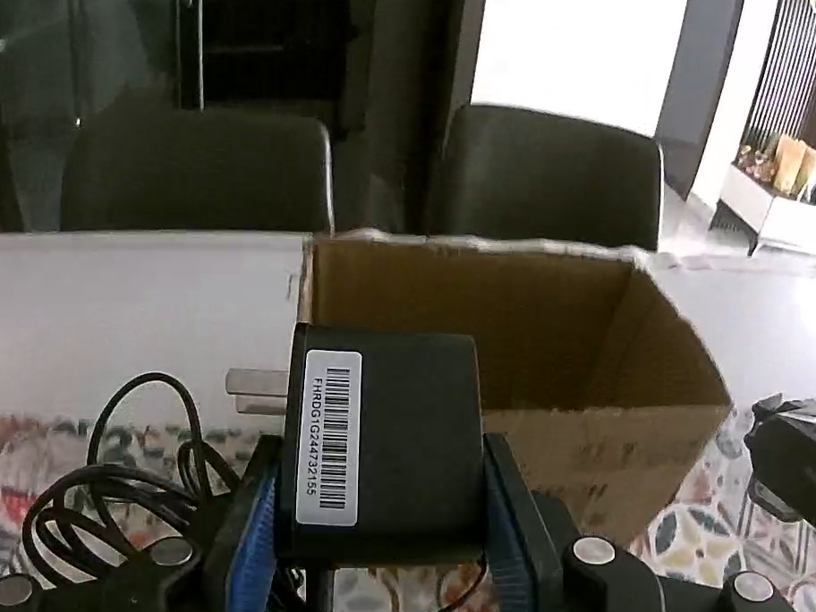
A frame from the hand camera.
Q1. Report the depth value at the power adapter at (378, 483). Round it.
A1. Roughly 10 cm from the viewpoint.

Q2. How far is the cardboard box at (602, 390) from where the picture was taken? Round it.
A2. I'd estimate 39 cm.

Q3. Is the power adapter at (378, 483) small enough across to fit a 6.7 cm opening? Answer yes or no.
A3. yes

